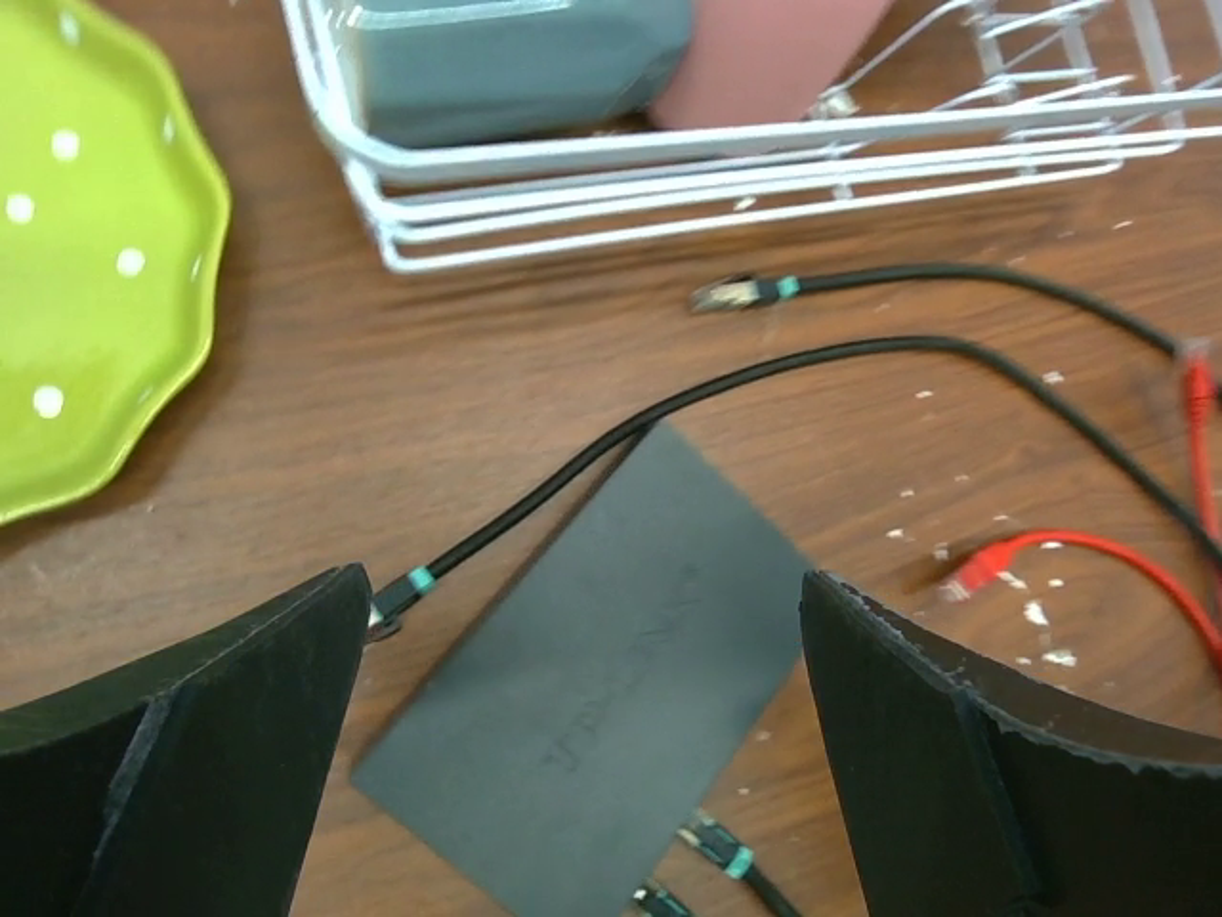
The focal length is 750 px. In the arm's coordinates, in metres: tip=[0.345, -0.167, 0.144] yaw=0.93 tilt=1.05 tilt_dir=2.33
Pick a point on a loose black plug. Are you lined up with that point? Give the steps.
Loose black plug: at (736, 293)
Spot straight below the gripper: (504, 594)
Gap right in the image ≈ 0.094 m
Gap up in the image ≈ 0.123 m
Image right, in the arm's axes = (cos(yaw), sin(yaw)) = (cos(0.93), sin(0.93)) = (0.598, 0.802)
Image up, in the arm's axes = (-sin(yaw), cos(yaw)) = (-0.802, 0.598)
Move = gap right × image right + gap up × image up = 0.094 × (0.598, 0.802) + 0.123 × (-0.802, 0.598) = (-0.042, 0.149) m
Goal = tip + move = (0.345, -0.167) + (-0.042, 0.149) = (0.303, -0.018) m
Length of the move = √((-0.042)² + 0.149²) = 0.155 m
Lined up (within 0.02 m)? 0.155 ≥ 0.02, so no
